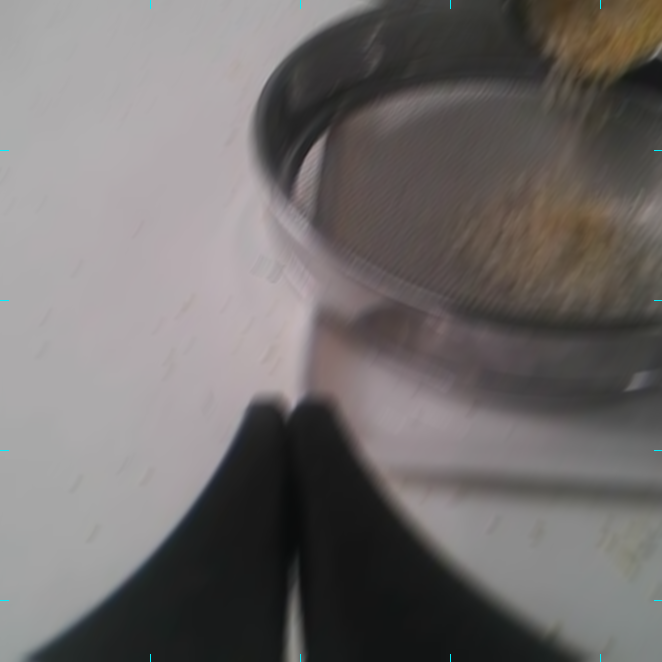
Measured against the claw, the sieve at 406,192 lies right.
